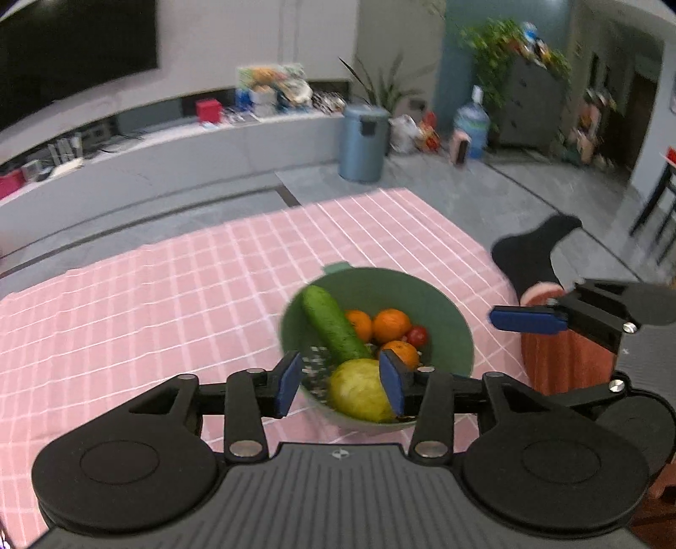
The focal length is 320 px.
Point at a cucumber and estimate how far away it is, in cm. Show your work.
Position in the image: (334, 327)
Edge pixels: (318, 336), (345, 317)
Size in the image = √((345 − 318)² + (336 − 317)²) = 33 px
True size ≈ 3.3 cm
Distance from the camera = focal length × true size / size in the image = 320 × 3.3 / 33 = 32.0 cm
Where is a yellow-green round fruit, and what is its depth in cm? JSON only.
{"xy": [359, 391], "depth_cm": 24.2}
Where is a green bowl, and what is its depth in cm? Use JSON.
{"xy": [448, 321], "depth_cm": 33.6}
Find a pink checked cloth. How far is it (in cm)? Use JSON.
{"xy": [169, 296], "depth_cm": 42.3}
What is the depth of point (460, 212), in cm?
150.3
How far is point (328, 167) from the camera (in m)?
1.789
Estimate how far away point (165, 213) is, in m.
1.367
